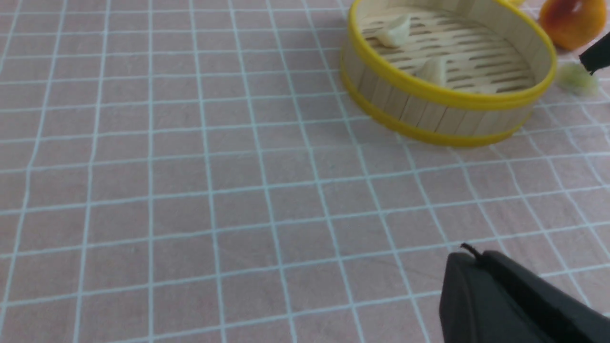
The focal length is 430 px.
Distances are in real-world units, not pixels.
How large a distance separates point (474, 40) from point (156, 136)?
1.212 feet

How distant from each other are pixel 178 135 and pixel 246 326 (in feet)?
0.64

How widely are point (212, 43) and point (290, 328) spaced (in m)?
0.34

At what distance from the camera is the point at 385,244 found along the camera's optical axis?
0.36 metres

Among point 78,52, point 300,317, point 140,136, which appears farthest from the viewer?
point 78,52

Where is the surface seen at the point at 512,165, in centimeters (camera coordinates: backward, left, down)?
(-44.6, -21.1, -1.2)

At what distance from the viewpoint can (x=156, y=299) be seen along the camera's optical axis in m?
0.31

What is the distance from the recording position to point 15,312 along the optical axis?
290 mm

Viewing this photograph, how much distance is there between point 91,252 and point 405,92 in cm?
29.8

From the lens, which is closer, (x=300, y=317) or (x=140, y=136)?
(x=300, y=317)

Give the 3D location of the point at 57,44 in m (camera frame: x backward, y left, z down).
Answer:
(-0.460, 0.266, -0.141)

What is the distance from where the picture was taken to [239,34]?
1.680 ft

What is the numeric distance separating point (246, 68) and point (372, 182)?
7.66 inches

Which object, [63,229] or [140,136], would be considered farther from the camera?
[140,136]

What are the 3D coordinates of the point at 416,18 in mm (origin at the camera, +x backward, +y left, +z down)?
(-519, -131, -190)

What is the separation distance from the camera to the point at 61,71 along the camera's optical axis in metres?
0.44

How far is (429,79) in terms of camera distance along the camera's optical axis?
437mm

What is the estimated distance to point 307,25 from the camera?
1.776 feet

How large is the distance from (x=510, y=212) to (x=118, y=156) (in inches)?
14.24

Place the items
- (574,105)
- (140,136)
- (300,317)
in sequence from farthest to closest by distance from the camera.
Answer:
1. (574,105)
2. (140,136)
3. (300,317)

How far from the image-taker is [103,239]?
0.33 metres

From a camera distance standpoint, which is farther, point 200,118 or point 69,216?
point 200,118

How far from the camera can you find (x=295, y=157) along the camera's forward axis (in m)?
0.41
